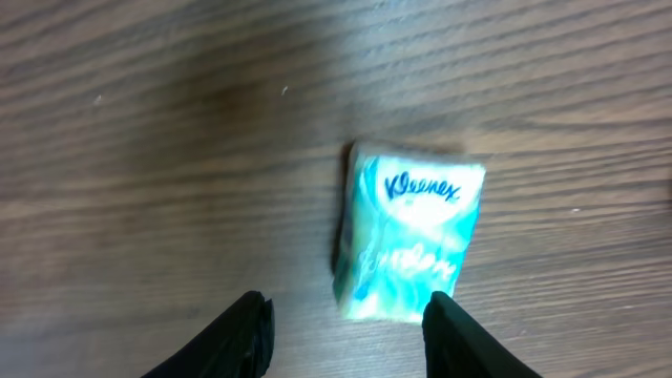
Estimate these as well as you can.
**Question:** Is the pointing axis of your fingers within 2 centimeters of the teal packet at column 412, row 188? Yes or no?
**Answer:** no

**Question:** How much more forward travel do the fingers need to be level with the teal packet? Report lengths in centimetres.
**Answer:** about 4.2 centimeters

